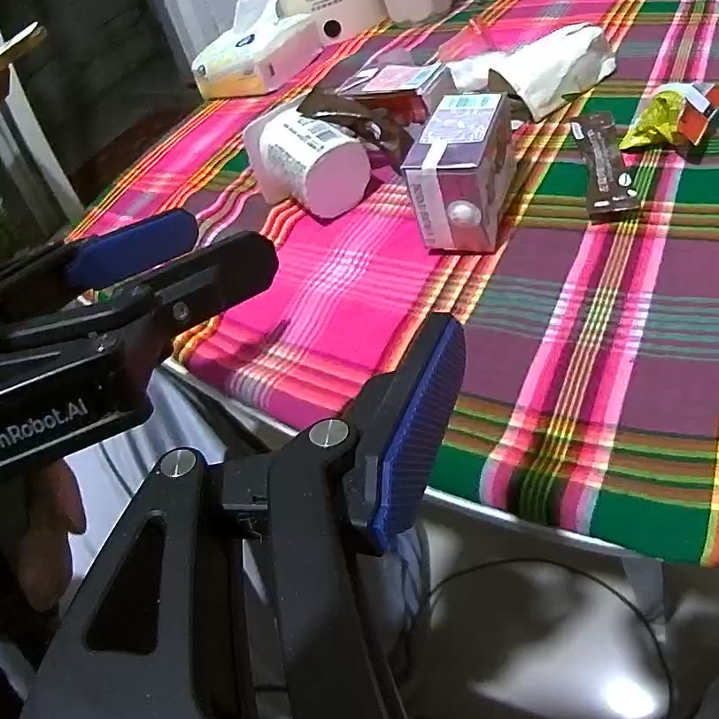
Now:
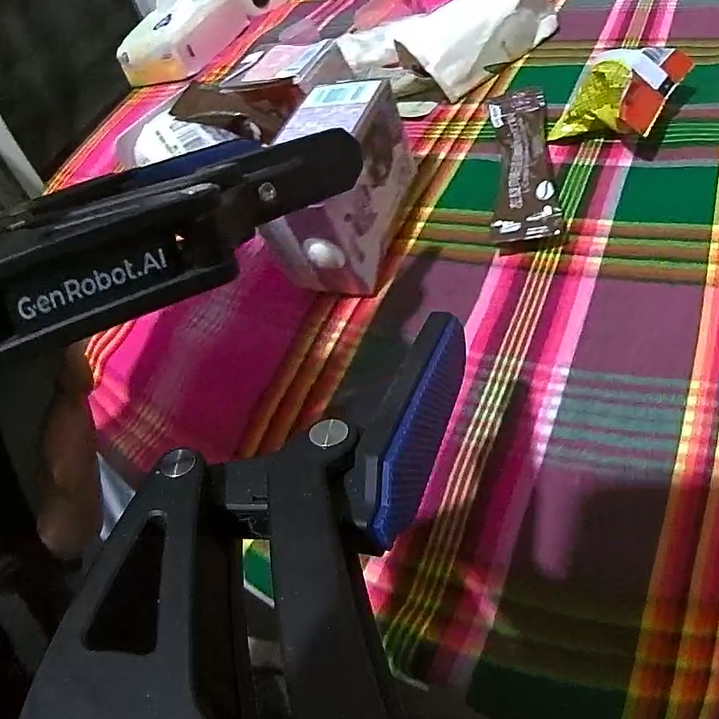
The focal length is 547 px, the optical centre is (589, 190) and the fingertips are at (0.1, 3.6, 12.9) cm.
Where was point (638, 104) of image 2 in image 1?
[690, 122]
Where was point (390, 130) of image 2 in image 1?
[506, 133]
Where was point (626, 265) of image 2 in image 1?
[686, 230]
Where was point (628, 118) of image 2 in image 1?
[684, 131]
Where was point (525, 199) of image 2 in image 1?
[611, 185]
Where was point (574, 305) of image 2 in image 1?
[650, 258]
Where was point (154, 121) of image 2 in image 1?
[279, 117]
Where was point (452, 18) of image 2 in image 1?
[534, 55]
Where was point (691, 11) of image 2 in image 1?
out of view
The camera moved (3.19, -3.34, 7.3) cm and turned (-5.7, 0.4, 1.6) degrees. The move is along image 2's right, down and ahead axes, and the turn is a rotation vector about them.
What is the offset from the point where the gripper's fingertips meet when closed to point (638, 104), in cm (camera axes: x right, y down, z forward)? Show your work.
In image 1: (690, 122)
Lens distortion: small
With the camera's turn undone = (690, 122) rotated by (5.7, -0.4, -1.6) degrees = (685, 63)
Disparity in x = 685 - 638 = 47 px
Pixels from centre = 685 - 589 = 96 px
Depth = (focal length * move right - pixels from centre * move ahead) / disparity = (547 * 3.19 - 96 * 7.3) / 47 = (1744.93 - 700.8) / 47 = 1044.13 / 47 = 22.2 cm
Right of the camera = (x - centre x) * depth / focal length = (638 - 589) * 22.2 / 547 = 2.0 cm
Down from the camera = (y - centre y) * depth / focal length = (104 - 190) * 22.2 / 547 = -3.5 cm
From the fingertips = (right, down, depth) - fingertips = (2.0, -3.5, 22.2) - (0.1, 3.6, 12.9) = (1.9, -7.1, 9.3) cm
Is that point where the fingertips would close? no
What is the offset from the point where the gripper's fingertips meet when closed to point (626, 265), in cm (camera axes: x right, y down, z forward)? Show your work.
In image 1: (686, 230)
Lens distortion: small
With the camera's turn undone = (686, 230) rotated by (5.7, -0.4, -1.6) degrees = (682, 173)
Disparity in y = 173 - 265 = -92 px
Pixels from centre = 173 - 190 = -17 px
Depth = (focal length * move down - pixels from centre * move ahead) / disparity = (547 * (-3.34) - (-17) * 7.3) / (-92) = (-1826.98 - (-124.1)) / (-92) = -1702.88 / (-92) = 18.5 cm
Right of the camera = (x - centre x) * depth / focal length = (626 - 589) * 18.5 / 547 = 1.3 cm
Down from the camera = (y - centre y) * depth / focal length = (265 - 190) * 18.5 / 547 = 2.5 cm
From the fingertips = (right, down, depth) - fingertips = (1.3, 2.5, 18.5) - (0.1, 3.6, 12.9) = (1.2, -1.1, 5.6) cm
Is that point where the fingertips would close? no
